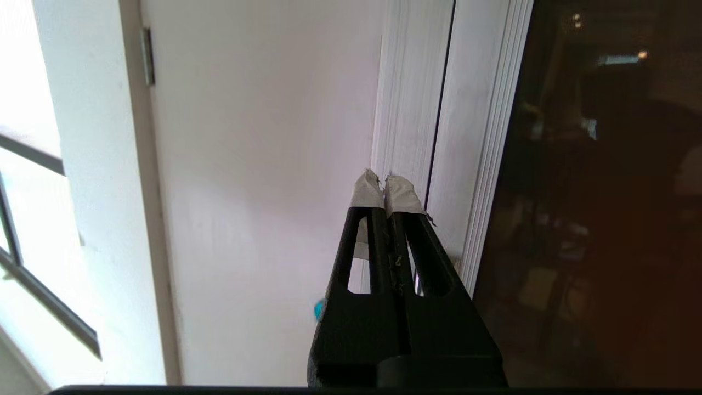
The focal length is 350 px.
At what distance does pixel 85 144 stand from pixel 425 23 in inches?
34.68

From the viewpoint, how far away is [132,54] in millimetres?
661

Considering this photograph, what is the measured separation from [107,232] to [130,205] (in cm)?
18.1

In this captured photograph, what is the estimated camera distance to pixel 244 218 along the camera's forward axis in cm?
62.5

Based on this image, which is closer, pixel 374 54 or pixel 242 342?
pixel 374 54

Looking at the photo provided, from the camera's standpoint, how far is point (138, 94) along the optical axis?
0.690m

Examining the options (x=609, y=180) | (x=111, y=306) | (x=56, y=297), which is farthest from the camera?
(x=56, y=297)

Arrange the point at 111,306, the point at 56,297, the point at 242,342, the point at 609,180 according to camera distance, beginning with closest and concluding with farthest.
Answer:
1. the point at 609,180
2. the point at 242,342
3. the point at 111,306
4. the point at 56,297

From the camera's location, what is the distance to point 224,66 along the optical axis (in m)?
0.552

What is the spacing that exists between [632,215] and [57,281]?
1.915 m

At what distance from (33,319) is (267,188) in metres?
1.712

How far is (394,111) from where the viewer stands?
37.9 cm

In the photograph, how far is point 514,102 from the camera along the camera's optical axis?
0.324 metres

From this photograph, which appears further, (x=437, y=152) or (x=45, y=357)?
(x=45, y=357)

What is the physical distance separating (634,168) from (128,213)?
91.6 cm

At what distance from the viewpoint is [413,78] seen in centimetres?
35.8

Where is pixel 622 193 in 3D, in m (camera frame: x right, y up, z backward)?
(0.230, 0.002, -0.300)

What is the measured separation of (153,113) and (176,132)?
3.38 inches

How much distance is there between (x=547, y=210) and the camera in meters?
0.336

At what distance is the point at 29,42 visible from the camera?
1.014m

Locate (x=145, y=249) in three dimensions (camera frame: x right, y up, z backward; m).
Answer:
(-0.475, -0.122, -0.804)

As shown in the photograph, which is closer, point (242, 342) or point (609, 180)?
point (609, 180)

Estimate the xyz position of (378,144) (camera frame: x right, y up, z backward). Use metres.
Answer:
(0.028, 0.059, -0.404)
